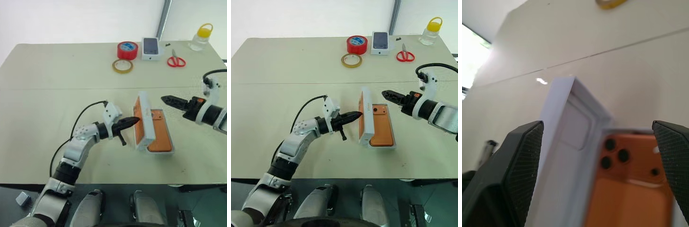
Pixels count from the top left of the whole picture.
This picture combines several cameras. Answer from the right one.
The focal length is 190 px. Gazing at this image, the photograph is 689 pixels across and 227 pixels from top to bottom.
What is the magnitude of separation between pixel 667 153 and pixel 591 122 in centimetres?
13.7

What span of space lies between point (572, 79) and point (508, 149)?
0.113 metres

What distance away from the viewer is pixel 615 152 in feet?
0.614

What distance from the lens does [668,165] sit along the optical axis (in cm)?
8.4

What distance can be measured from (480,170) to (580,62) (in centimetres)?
29.8

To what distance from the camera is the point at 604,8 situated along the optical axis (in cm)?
35.6

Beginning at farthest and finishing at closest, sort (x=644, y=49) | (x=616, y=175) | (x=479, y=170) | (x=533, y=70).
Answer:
(x=533, y=70) → (x=644, y=49) → (x=616, y=175) → (x=479, y=170)

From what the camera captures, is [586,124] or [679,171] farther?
[586,124]

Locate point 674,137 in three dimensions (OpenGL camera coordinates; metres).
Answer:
(0.043, -0.010, -0.079)

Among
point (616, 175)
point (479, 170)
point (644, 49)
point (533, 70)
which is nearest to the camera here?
point (479, 170)

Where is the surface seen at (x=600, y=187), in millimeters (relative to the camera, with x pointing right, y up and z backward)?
(24, -73, -182)

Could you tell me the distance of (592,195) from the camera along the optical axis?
18.4cm

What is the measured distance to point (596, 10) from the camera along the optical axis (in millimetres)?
376

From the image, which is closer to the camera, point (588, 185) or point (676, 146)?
point (676, 146)

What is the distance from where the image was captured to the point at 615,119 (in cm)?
22.9

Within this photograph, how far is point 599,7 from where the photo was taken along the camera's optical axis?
14.63 inches

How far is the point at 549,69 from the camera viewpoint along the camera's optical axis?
0.400 meters

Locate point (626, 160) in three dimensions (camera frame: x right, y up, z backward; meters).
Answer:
(0.049, -0.046, -0.178)

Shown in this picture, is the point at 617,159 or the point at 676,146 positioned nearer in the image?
the point at 676,146

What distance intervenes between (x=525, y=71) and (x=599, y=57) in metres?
0.242

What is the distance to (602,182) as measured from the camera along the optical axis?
18.3 cm

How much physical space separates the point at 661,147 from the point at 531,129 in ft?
0.212
